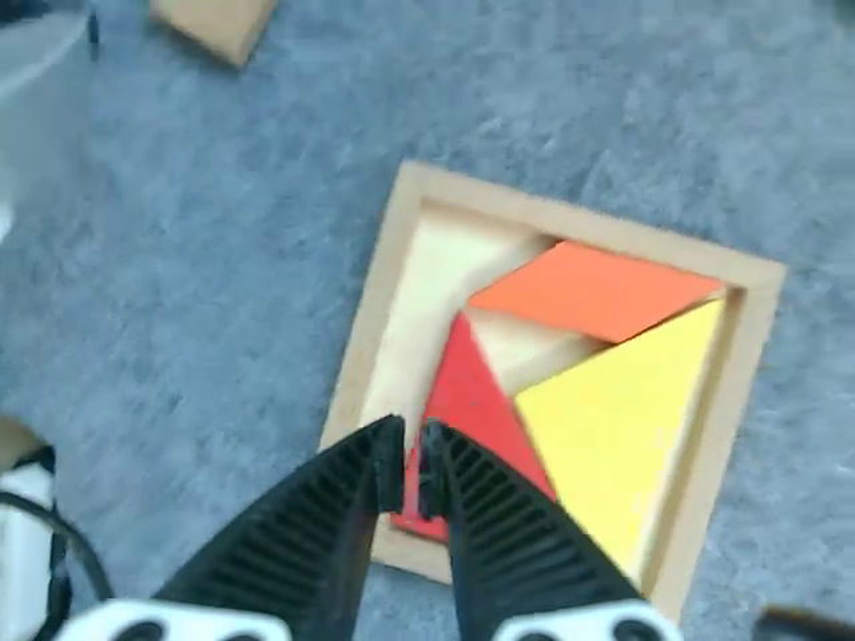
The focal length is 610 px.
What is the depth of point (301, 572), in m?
0.09
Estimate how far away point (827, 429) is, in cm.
19.3
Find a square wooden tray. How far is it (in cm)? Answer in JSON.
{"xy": [575, 215], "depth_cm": 19.5}
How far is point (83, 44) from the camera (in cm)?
20.8
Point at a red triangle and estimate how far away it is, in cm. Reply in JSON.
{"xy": [474, 402], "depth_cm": 19.5}
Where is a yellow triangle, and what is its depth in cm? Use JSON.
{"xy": [628, 428], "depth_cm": 19.3}
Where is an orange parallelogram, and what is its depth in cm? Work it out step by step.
Position in the image: (595, 286)
Edge pixels: (585, 336), (607, 252)
Size in the image = √((607 - 585)² + (336 - 252)²) = 87 px
Actual size ≈ 2.7 cm
Depth = focal length × actual size / size in the image = 610 × 2.7 / 87 = 18.9 cm
